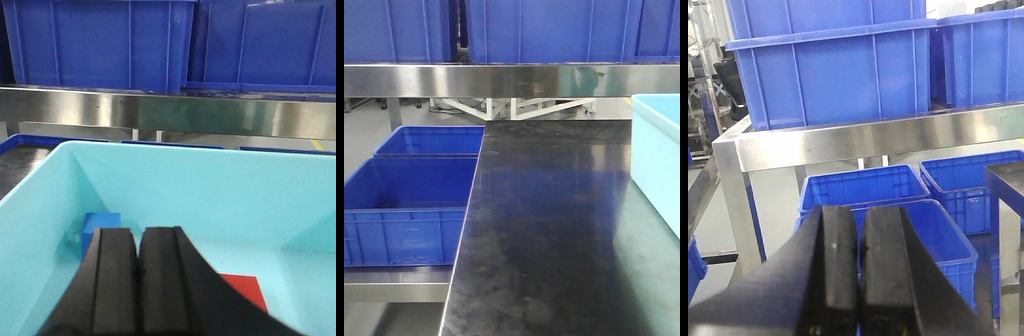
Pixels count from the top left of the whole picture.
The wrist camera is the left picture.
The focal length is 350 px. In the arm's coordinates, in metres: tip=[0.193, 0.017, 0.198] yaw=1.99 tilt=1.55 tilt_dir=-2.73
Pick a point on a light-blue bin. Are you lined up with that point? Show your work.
Light-blue bin: at (18, 231)
Spot straight below the gripper: (137, 242)
Offset right in the picture ≈ -0.086 m
Offset up in the picture ≈ 0.118 m
Picture right, in the arm's axes = (cos(yaw), sin(yaw)) = (cos(1.99), sin(1.99)) = (-0.407, 0.913)
Picture up, in the arm's axes = (-sin(yaw), cos(yaw)) = (-0.913, -0.407)
Move = offset right × picture right + offset up × picture up = -0.086 × (-0.407, 0.913) + 0.118 × (-0.913, -0.407) = (-0.073, -0.127) m
Goal = tip + move = (0.193, 0.017) + (-0.073, -0.127) = (0.120, -0.110) m
Distance to move = √((-0.073)² + (-0.127)²) = 0.146 m
Lined up (within 0.02 m)? 0.146 ≥ 0.02, so no
